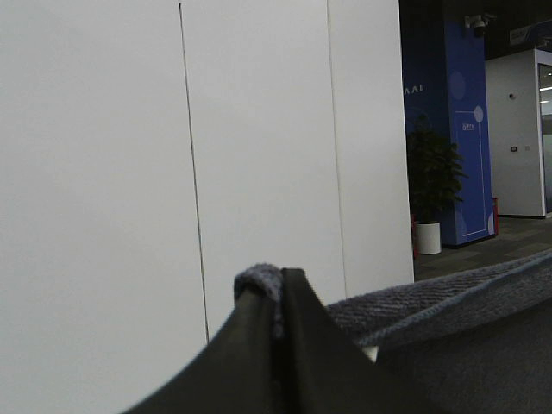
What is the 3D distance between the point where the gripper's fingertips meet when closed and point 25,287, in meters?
0.694

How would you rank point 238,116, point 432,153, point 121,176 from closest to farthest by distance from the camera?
point 121,176 < point 238,116 < point 432,153

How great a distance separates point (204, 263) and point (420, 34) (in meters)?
6.450

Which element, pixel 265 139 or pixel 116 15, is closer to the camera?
pixel 116 15

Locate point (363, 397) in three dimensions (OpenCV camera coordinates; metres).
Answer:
(0.013, 0.030, 0.062)

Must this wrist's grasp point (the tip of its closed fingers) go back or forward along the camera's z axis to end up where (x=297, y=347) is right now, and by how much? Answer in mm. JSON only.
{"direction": "back", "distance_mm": 42}

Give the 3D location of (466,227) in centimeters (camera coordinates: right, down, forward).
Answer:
(279.5, 57.5, 624.3)

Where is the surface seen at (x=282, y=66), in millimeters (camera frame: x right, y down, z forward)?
(19, -302, 1060)

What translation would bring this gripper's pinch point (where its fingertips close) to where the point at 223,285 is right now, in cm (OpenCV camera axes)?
(-11.0, 18.0, 79.8)

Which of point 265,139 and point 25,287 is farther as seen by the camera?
point 265,139

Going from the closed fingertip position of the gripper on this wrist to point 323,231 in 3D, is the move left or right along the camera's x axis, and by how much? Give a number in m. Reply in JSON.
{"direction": "right", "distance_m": 0.129}

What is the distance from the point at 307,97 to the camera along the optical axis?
3.662 feet

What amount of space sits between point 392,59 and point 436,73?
5.378m

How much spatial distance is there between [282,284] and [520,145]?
8.471 meters

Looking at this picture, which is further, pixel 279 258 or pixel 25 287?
pixel 279 258

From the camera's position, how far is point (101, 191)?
76.5 centimetres

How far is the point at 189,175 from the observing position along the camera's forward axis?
0.882 metres

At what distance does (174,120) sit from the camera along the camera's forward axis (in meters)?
0.866

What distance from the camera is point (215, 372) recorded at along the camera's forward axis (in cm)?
7.0

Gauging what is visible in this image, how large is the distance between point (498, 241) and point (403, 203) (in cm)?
565.2

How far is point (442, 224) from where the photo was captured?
6.121 meters

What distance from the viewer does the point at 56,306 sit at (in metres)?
0.707

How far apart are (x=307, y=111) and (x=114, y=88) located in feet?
1.648

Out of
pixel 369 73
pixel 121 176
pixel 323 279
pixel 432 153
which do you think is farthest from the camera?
pixel 432 153

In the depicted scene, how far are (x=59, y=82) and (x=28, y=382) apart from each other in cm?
48.8

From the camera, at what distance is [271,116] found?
1031 mm

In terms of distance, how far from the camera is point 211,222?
2.980ft
